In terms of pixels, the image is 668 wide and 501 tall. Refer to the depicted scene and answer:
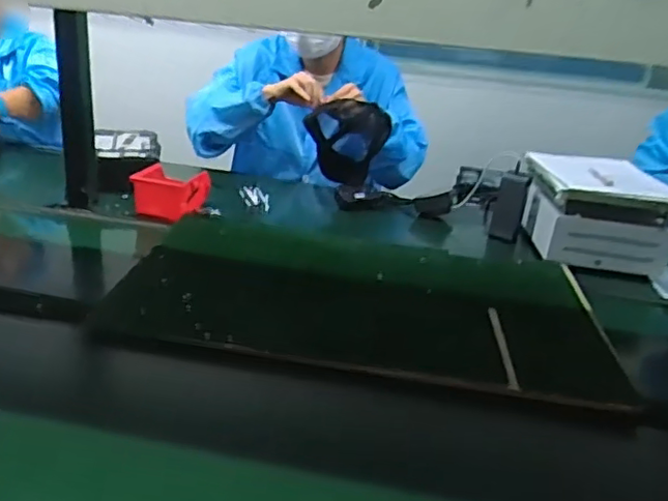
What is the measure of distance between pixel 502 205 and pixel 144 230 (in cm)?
69.3

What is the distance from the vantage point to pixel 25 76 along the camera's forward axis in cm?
134.8

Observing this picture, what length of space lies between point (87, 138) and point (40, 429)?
1.936ft

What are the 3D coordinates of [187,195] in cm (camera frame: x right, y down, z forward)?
(-27.1, -10.3, 111.9)

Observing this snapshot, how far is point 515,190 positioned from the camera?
47.46 inches

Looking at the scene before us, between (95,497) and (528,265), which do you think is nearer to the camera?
(95,497)

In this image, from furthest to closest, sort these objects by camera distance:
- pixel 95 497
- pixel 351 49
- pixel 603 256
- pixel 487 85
1. pixel 487 85
2. pixel 351 49
3. pixel 603 256
4. pixel 95 497

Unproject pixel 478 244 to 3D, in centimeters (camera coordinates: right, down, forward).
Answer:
(29.0, -1.1, 125.5)

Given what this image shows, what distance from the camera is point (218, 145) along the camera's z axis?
1378mm

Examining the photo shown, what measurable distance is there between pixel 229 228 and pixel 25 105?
649mm

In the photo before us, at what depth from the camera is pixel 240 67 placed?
146.8 centimetres

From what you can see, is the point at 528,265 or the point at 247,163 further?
the point at 247,163

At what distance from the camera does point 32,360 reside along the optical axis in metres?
1.11

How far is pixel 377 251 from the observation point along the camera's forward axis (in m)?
1.04

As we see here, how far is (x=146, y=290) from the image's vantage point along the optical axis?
2.717 feet

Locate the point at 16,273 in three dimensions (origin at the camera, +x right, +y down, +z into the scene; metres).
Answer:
(-0.870, 0.064, 1.617)

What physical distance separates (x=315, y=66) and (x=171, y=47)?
0.41 meters

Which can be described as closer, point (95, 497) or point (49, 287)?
point (95, 497)

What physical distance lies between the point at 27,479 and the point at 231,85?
106.9 cm

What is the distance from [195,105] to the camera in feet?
4.58

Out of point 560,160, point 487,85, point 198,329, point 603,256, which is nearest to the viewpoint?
point 198,329

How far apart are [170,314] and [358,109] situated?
64.7 cm

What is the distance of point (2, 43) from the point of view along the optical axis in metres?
1.38
